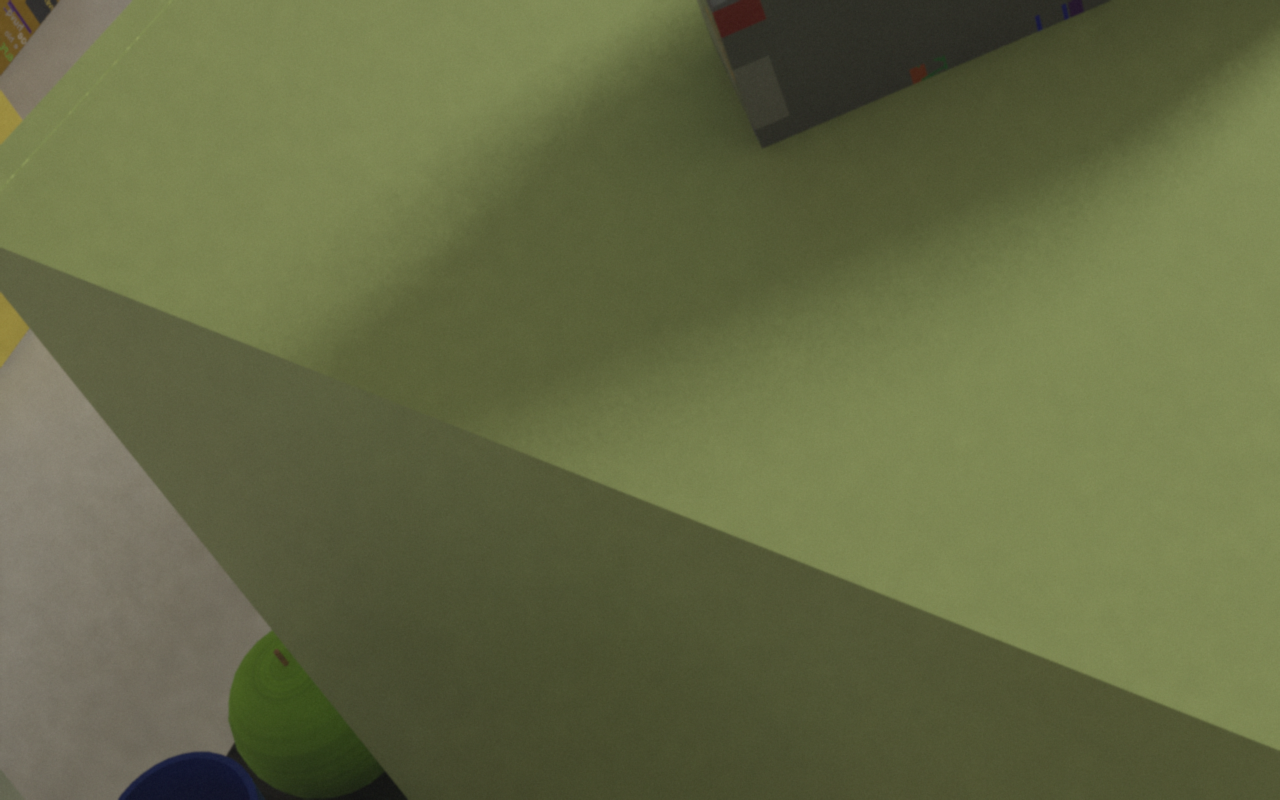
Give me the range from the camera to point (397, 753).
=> 80.1 centimetres
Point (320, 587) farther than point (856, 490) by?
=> 22.0 centimetres
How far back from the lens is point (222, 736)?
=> 218.1 centimetres
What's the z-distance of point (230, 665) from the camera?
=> 223.2 centimetres
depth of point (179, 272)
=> 56.3 centimetres
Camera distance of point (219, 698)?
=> 221.1 centimetres
